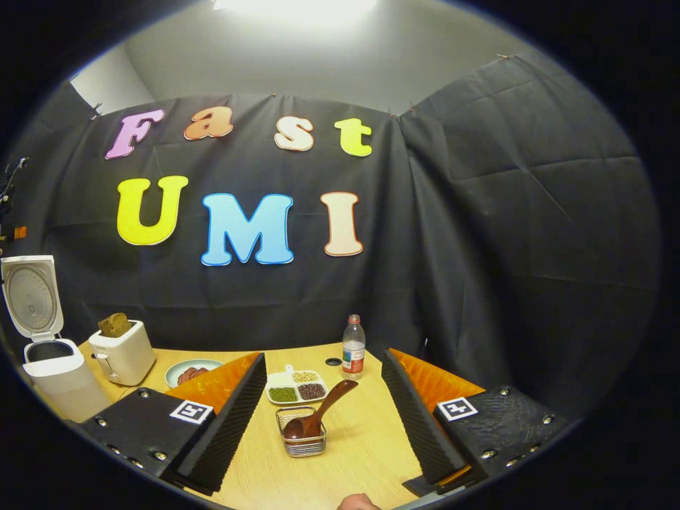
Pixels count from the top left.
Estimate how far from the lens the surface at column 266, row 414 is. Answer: 370 mm
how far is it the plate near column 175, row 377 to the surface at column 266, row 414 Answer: 314 mm
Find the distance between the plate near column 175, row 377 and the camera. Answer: 430 mm
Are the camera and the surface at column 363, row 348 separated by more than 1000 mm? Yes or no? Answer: no
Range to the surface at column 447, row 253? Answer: 805 mm
